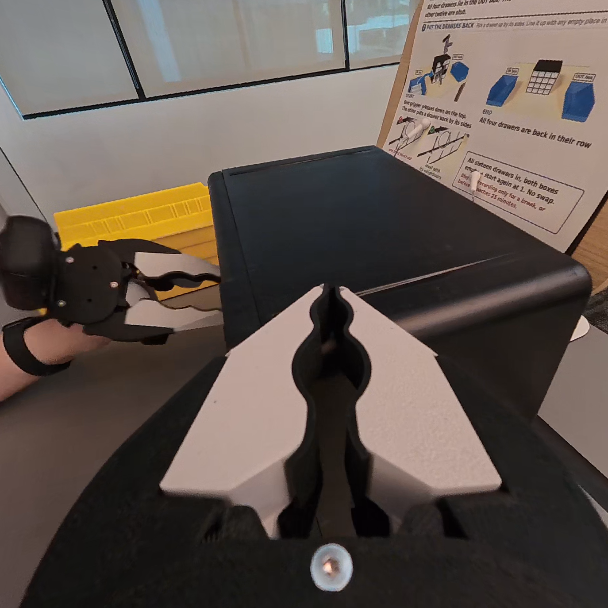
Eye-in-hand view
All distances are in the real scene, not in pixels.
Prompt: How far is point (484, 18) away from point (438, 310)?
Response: ~33cm

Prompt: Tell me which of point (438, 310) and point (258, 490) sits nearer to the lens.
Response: point (258, 490)

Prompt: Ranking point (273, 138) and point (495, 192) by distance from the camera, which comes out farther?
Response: point (273, 138)

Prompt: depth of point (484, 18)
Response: ~31cm

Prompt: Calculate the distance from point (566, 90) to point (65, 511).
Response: ~53cm

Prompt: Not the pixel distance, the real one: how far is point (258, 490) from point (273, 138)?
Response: ~314cm

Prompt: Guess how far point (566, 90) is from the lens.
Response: ~25cm

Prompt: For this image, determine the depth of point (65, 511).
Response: ~33cm

